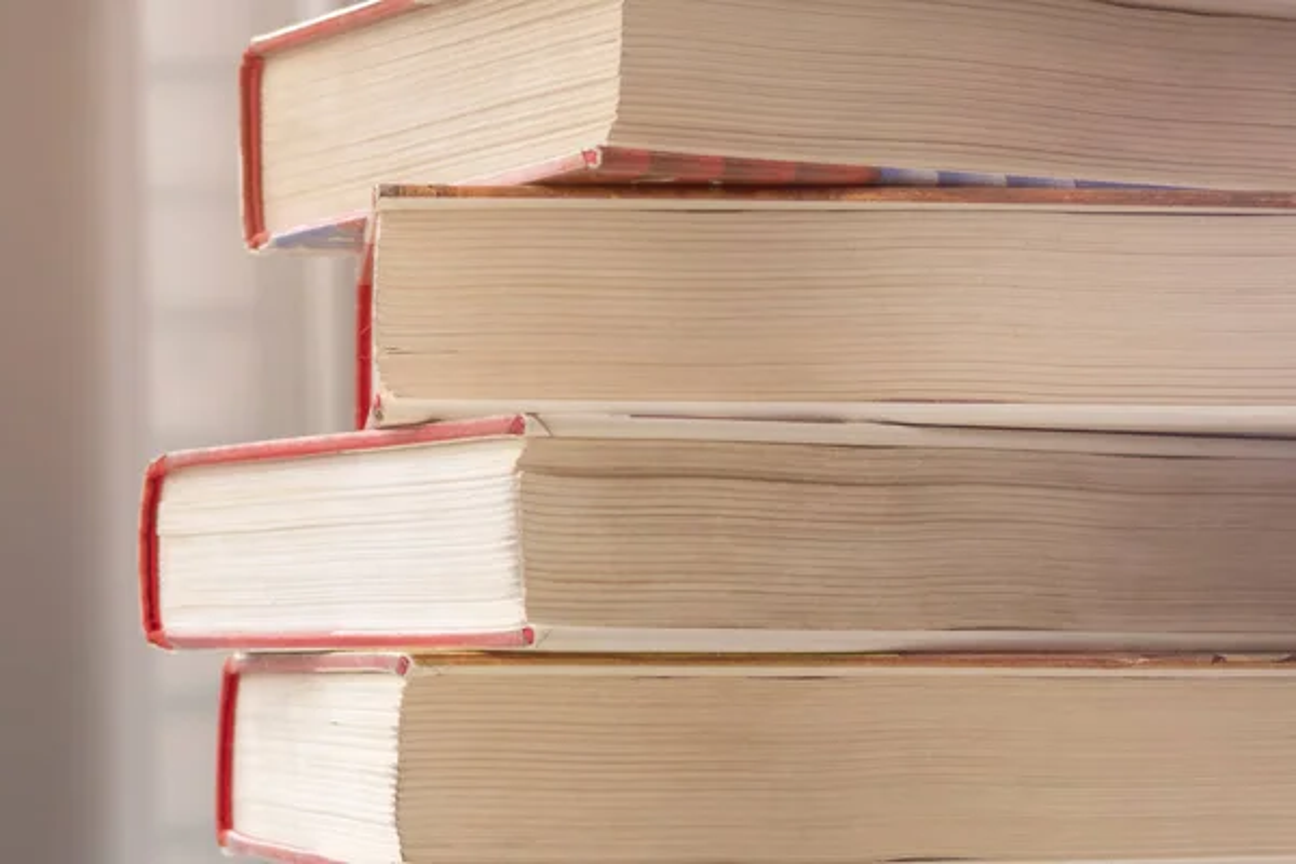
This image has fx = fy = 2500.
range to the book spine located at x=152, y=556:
0.622 metres
